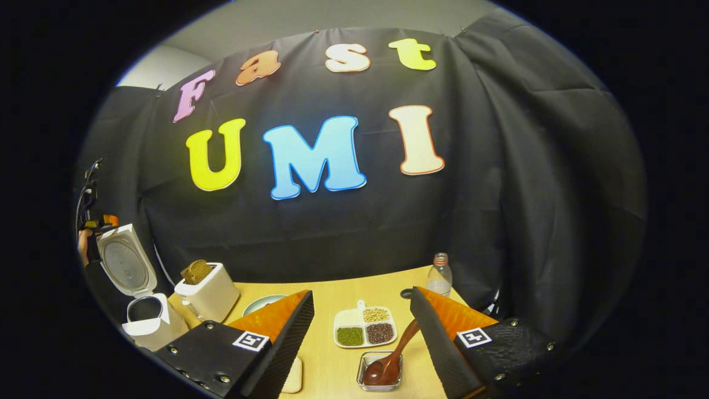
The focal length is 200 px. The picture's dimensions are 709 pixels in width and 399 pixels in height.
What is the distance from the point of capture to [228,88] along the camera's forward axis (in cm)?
57.4

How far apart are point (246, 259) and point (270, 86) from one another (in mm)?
798

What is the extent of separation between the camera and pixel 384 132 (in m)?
0.641

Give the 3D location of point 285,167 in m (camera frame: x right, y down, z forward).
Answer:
(-0.241, -0.129, 0.639)

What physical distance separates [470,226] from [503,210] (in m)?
0.145

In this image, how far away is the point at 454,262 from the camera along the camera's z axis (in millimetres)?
650

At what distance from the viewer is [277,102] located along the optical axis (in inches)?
23.91

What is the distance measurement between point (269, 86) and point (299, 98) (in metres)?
0.163

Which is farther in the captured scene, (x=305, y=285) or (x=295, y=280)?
(x=295, y=280)

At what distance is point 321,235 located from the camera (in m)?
0.667

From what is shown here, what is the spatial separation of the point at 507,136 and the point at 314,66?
796 millimetres

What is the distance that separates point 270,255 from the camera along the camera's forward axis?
0.666 metres

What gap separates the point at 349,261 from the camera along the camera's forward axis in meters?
0.680

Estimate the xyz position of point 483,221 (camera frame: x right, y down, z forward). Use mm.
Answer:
(471, 86, 591)

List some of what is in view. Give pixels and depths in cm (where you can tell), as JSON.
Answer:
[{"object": "toaster", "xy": [207, 294], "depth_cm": 35.9}, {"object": "small clear holder", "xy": [379, 388]}, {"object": "clear bottle", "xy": [440, 278]}, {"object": "pale plate", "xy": [262, 303]}, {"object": "wooden table", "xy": [328, 387]}, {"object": "cream block", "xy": [293, 375]}]

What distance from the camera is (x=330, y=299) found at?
0.509 m

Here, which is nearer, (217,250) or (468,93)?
(468,93)
